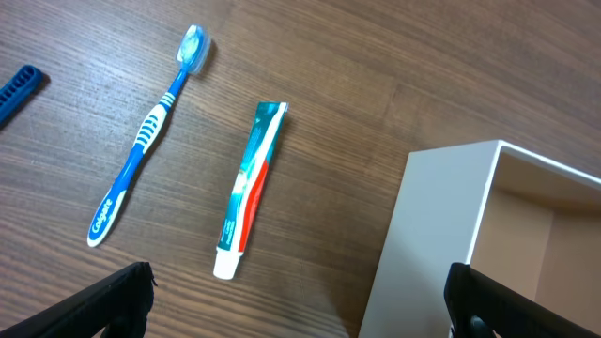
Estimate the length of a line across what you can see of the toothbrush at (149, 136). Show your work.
Physical size ≈ 18.1 cm
Edge pixels: (95, 246), (203, 29)
Apparent size = √((203 − 95)² + (246 − 29)²) = 242 px
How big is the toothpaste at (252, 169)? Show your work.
Physical size ≈ 14.4 cm
Edge pixels: (221, 278), (273, 102)
Apparent size = √((273 − 221)² + (278 − 102)²) = 184 px
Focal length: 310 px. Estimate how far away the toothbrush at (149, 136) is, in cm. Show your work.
Depth = focal length × physical size / apparent size = 310 × 18.1 / 242 = 23.2 cm
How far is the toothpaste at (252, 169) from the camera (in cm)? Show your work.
Depth = focal length × physical size / apparent size = 310 × 14.4 / 184 = 24.3 cm
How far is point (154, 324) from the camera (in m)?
0.236
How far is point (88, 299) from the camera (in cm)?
6.8
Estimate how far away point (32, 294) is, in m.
0.219
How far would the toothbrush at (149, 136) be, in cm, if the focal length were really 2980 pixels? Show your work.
Depth = focal length × physical size / apparent size = 2980 × 18.1 / 242 = 222.9 cm
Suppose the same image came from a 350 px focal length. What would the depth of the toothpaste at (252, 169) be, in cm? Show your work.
Depth = focal length × physical size / apparent size = 350 × 14.4 / 184 = 27.4 cm
